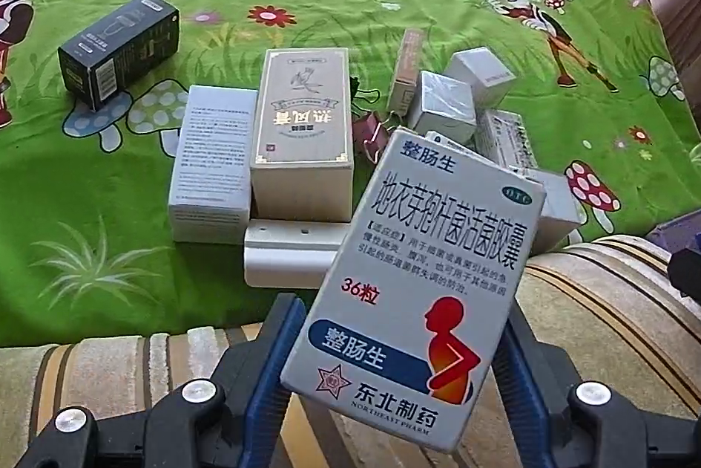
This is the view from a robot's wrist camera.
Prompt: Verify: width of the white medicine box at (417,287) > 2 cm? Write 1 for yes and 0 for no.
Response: 1

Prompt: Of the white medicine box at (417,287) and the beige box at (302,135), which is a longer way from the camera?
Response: the beige box

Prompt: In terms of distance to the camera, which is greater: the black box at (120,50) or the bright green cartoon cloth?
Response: the black box

